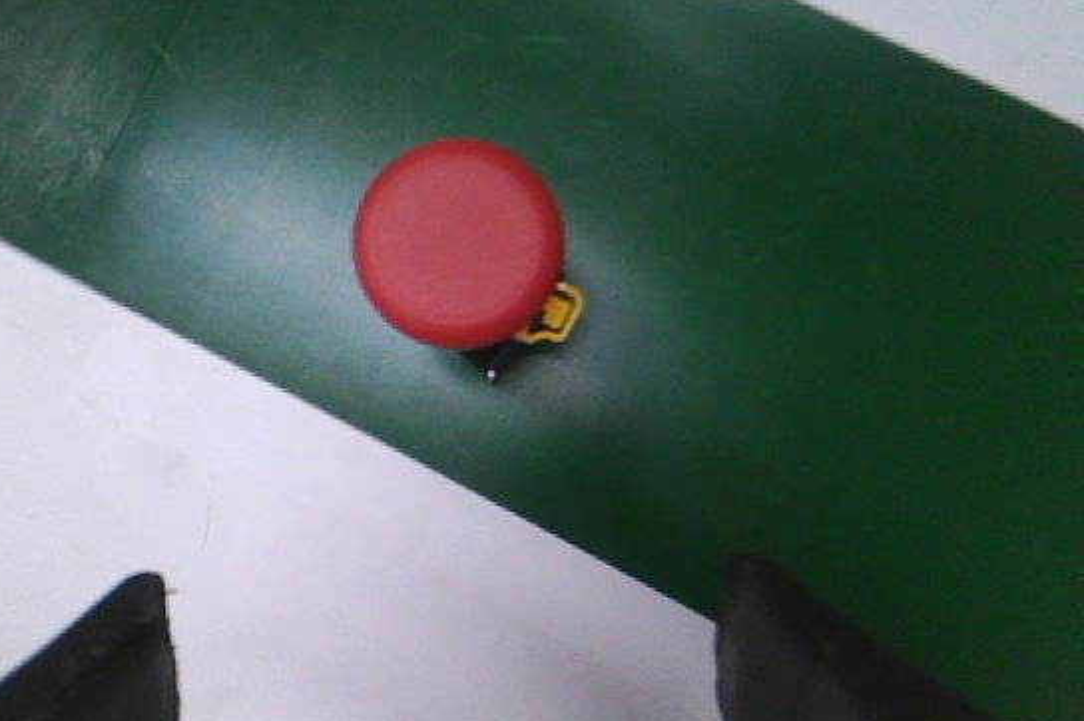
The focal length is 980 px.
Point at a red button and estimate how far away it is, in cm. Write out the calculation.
Pixel: (457, 236)
Endpoints: (355, 243), (562, 243)
Apparent span = 562 - 355 = 207 px
Actual span ≈ 3.6 cm
Distance = focal length * actual span / apparent span = 980 * 3.6 / 207 = 17.0 cm
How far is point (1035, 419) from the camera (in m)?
0.24
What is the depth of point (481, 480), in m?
0.25
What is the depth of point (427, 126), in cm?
25.7
